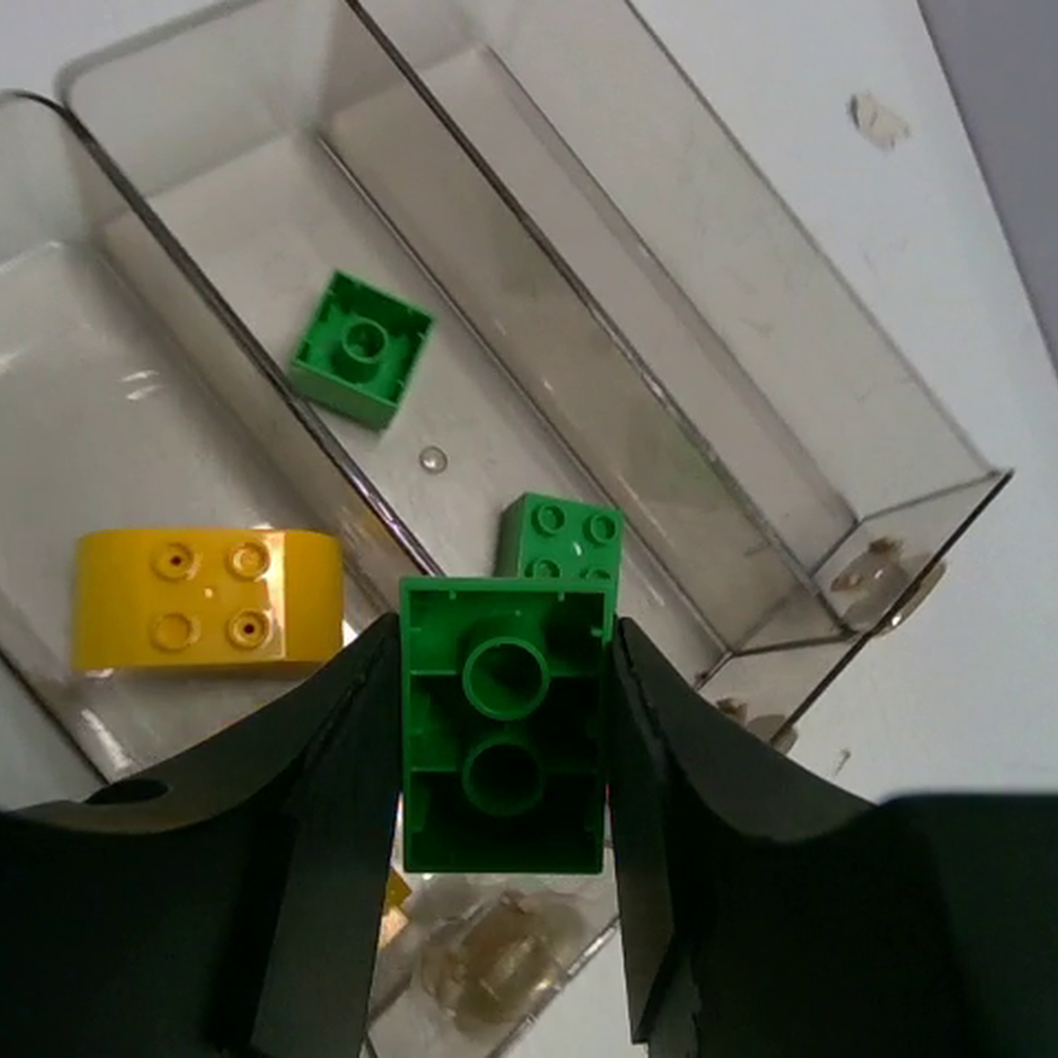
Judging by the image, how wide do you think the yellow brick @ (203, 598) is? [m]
Probably around 0.033 meters.

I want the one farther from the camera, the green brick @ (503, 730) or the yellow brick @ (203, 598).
The yellow brick is the farther one.

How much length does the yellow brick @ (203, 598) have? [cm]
close to 6.1 centimeters

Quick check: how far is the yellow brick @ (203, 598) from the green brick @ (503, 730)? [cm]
I get 9.9 centimeters.

